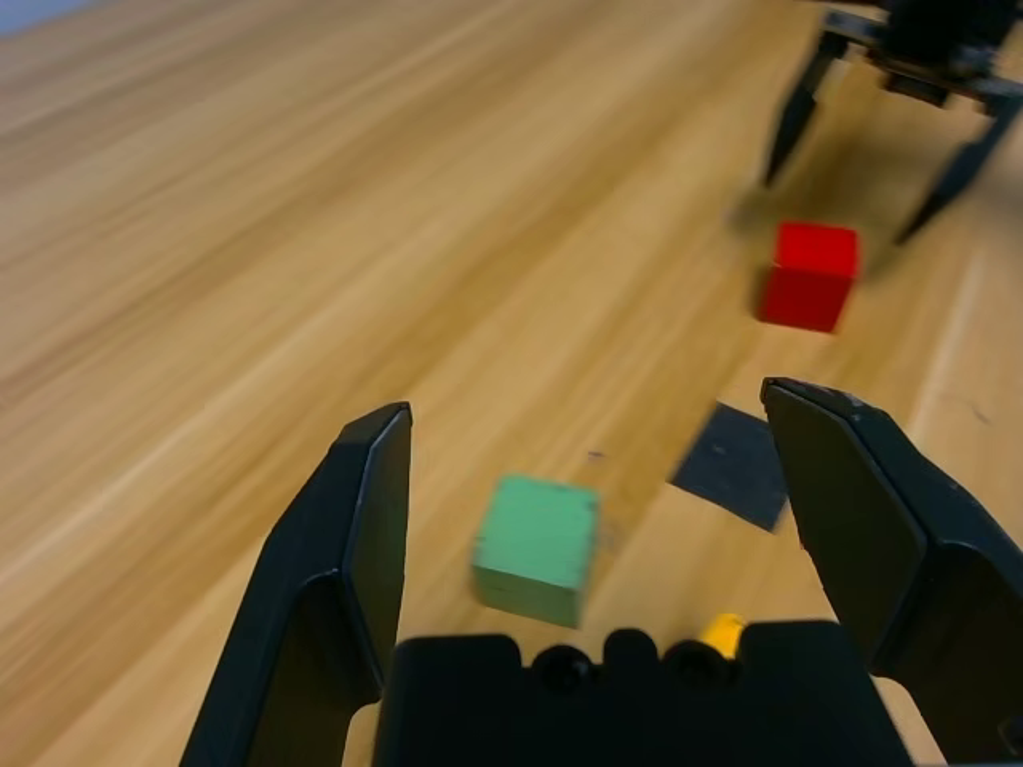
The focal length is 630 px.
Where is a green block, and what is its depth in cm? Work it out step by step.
Position in the image: (539, 548)
Opposite edges: (520, 616), (548, 481)
Size in pixels = sqrt((548 - 520)**2 + (616 - 481)**2) = 138 px
Actual size ~ 5.2 cm
Depth = focal length * actual size / size in pixels = 630 * 5.2 / 138 = 23.7 cm
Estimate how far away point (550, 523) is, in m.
0.234
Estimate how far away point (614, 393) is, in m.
0.316
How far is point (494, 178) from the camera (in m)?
0.437
